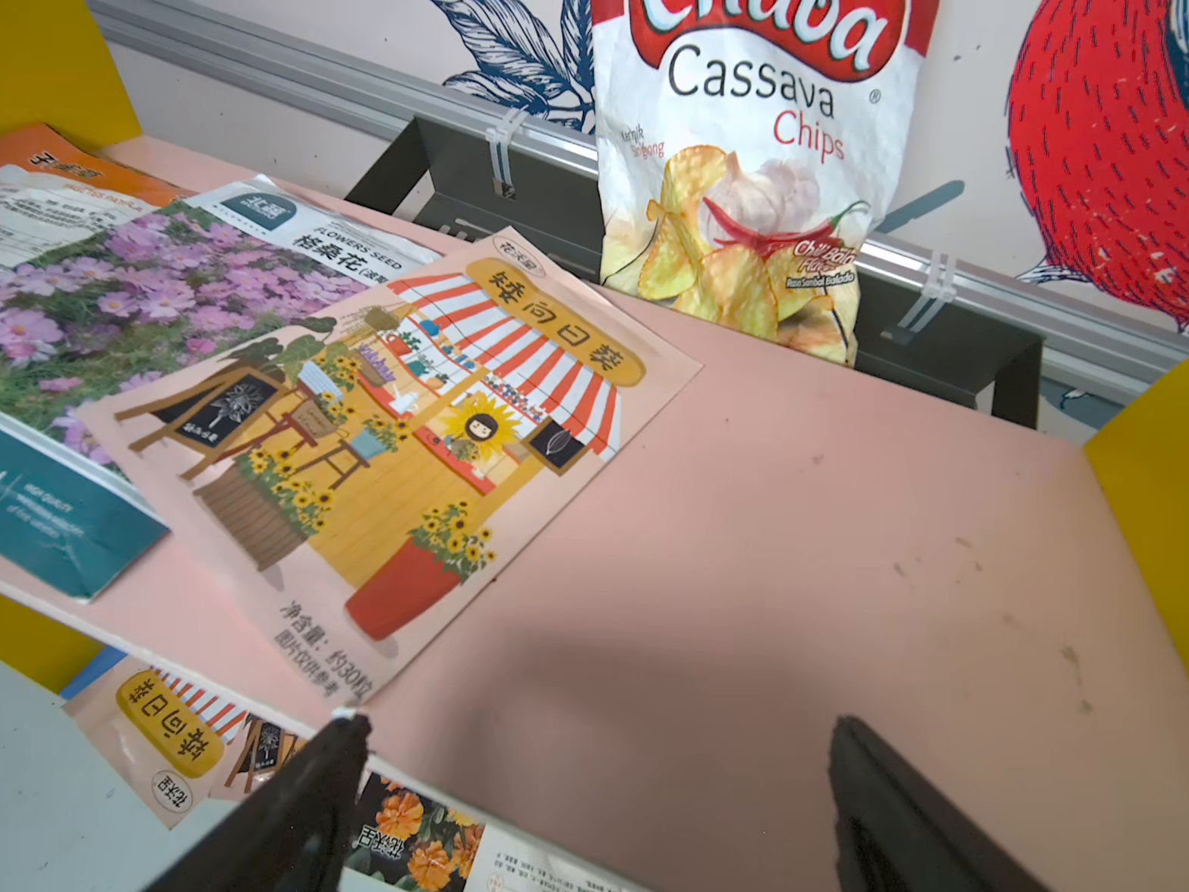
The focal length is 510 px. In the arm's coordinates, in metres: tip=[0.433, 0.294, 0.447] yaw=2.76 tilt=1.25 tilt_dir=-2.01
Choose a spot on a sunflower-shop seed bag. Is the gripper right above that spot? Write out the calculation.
Sunflower-shop seed bag: pixel (403, 457)
Spot straight below the gripper: (573, 781)
Gap right in the image ≈ -0.057 m
Gap up in the image ≈ 0.078 m
Image right, in the arm's axes = (cos(yaw), sin(yaw)) = (cos(2.76), sin(2.76)) = (-0.928, 0.372)
Image up, in the arm's axes = (-sin(yaw), cos(yaw)) = (-0.372, -0.928)
Move = gap right × image right + gap up × image up = -0.057 × (-0.928, 0.372) + 0.078 × (-0.372, -0.928) = (0.024, -0.094) m
New position = tip + move = (0.433, 0.294) + (0.024, -0.094) = (0.457, 0.200) m
Distance to move = √(0.024² + (-0.094)²) = 0.097 m
Lined up (within 0.02 m)? 0.097 ≥ 0.02, so no
